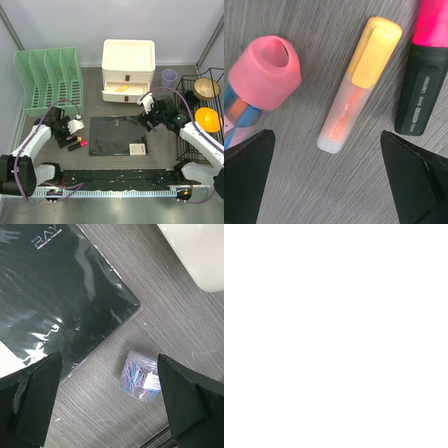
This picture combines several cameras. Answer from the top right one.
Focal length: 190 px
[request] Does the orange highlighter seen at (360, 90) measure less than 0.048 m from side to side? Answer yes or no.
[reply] Yes
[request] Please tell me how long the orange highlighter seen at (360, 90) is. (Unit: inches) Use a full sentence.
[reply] The estimated length of the orange highlighter seen at (360, 90) is 4.5 in.
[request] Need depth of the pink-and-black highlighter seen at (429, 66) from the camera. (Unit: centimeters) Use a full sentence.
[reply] The distance between the lens and the pink-and-black highlighter seen at (429, 66) is 12.3 cm.
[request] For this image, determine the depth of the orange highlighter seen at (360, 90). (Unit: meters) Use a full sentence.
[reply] The camera sees the orange highlighter seen at (360, 90) at a depth of 0.137 m.
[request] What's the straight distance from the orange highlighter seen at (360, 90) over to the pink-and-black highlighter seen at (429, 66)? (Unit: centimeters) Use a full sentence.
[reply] The Euclidean distance from the orange highlighter seen at (360, 90) to the pink-and-black highlighter seen at (429, 66) measures 4.7 cm.
